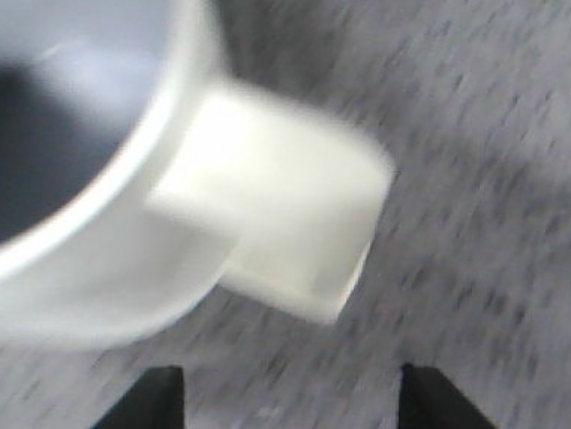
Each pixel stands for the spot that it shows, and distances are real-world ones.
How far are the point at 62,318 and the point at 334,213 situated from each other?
0.197ft

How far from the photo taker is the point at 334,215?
4.12 inches

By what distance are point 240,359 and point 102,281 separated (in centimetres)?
5.9

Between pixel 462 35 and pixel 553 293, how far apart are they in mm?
70

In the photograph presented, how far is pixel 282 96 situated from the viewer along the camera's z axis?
0.635 ft

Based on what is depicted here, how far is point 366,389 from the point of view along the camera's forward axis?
0.572ft

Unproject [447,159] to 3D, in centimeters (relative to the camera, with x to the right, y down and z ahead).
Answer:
(4.1, -1.4, 18.6)

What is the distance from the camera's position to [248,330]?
7.02 inches

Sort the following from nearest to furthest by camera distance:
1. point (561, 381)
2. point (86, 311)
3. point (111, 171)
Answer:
1. point (111, 171)
2. point (86, 311)
3. point (561, 381)

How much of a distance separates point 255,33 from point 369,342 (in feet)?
0.28

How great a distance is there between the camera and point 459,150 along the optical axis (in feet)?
0.61

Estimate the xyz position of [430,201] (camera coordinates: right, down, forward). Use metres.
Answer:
(0.036, -0.003, 0.184)

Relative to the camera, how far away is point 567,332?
0.17 m

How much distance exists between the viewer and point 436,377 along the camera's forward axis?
11.0 centimetres

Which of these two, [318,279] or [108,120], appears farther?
[108,120]

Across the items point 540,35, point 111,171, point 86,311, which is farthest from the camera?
point 540,35

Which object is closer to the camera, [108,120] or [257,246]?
[257,246]

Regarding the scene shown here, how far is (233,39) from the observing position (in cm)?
19.7

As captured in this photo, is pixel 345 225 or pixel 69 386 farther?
pixel 69 386

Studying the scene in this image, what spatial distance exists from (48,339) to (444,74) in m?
0.12

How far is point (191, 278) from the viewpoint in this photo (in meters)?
0.16

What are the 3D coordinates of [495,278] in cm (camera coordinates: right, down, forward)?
(5.1, 1.5, 17.9)
